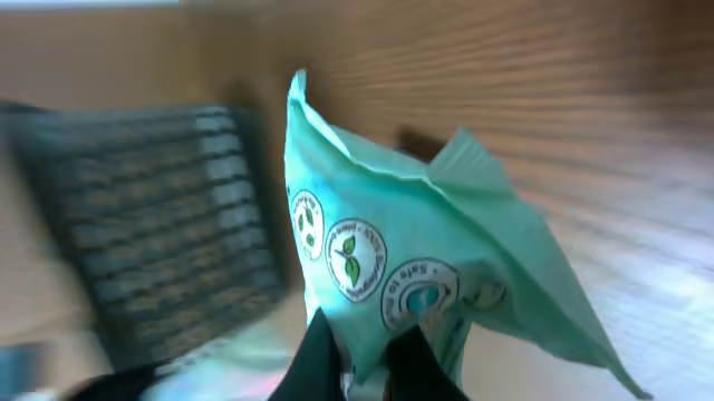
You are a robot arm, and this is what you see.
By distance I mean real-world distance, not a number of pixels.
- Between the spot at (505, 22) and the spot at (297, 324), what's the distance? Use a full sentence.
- The straight-line distance between the spot at (505, 22) and the spot at (297, 324) is 57.8 cm.
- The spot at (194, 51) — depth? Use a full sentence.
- The estimated depth of the spot at (194, 51) from the camera is 70.1 cm.
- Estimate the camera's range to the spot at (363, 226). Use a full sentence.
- The spot at (363, 226) has a depth from the camera of 7.4 cm.
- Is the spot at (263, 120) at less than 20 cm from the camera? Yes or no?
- No
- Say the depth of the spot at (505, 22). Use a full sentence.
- From the lens, the spot at (505, 22) is about 17.4 cm away.
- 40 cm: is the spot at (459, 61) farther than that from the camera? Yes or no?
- No
